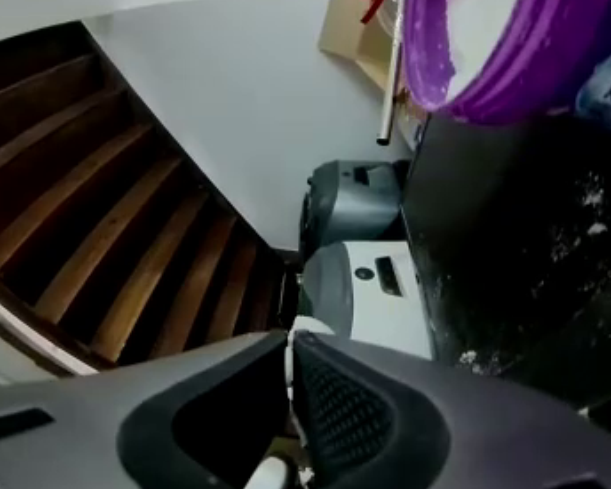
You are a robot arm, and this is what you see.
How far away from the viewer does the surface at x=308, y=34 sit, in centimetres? 109.5
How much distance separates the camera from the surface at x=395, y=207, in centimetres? 114.9
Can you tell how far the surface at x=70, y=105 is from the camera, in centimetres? 98.2
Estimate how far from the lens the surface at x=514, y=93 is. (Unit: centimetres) 8.9
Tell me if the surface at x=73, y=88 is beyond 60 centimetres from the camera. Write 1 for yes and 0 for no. 1
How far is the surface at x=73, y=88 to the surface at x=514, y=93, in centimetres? 174.5
